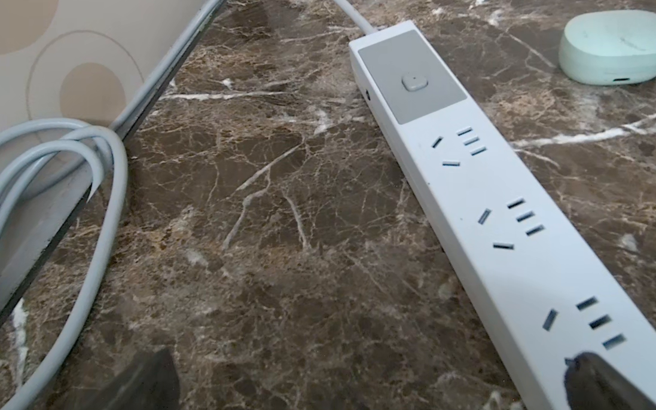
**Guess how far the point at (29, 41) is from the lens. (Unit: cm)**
28.4 cm.

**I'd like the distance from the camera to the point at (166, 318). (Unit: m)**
0.206 m.

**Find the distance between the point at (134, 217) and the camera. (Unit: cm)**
24.3 cm.

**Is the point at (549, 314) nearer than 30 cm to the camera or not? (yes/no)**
Yes.

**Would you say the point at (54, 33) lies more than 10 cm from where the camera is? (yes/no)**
Yes.

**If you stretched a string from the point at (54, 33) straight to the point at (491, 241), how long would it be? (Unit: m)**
0.325 m.

